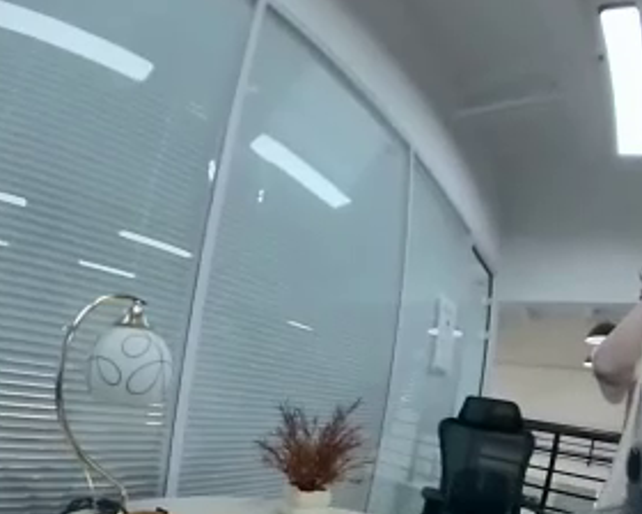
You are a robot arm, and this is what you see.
Operator: How far away does pixel (x=530, y=127) sit from the point where this was shot? Use feet. Format: JSON
Robot: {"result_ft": 9.8}
Operator: distance camera pixel (x=168, y=113)
Use feet. Format: JSON
Robot: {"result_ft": 2.8}
Operator: Depth reading at pixel (x=489, y=166)? Use feet. Format: JSON
Robot: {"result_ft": 11.2}
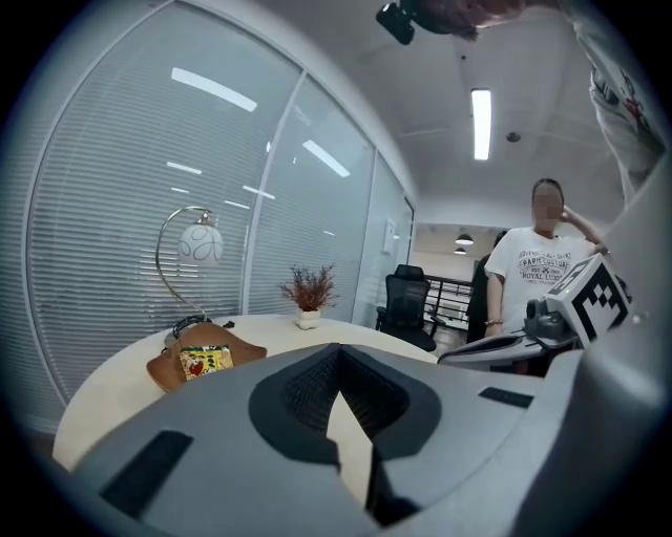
Operator: How far away does pixel (x=194, y=308) sit from the point where this was shot? Use feet. Format: JSON
Robot: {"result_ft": 1.8}
Operator: distance camera pixel (x=372, y=327)
Use feet. Format: JSON
Robot: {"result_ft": 6.9}
Operator: Depth reading at pixel (x=467, y=275)? Use feet. Format: JSON
Robot: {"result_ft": 10.3}
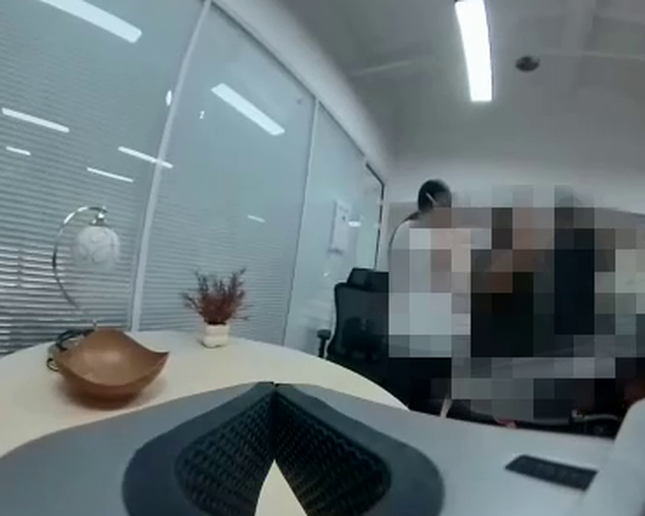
Operator: How far away does pixel (x=110, y=110) sit from the point where this was shot? Use feet. Format: JSON
Robot: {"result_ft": 2.2}
Operator: distance camera pixel (x=346, y=307)
Use feet. Format: JSON
Robot: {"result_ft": 6.5}
Operator: Depth reading at pixel (x=511, y=176)? Use feet. Format: JSON
Robot: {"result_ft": 10.1}
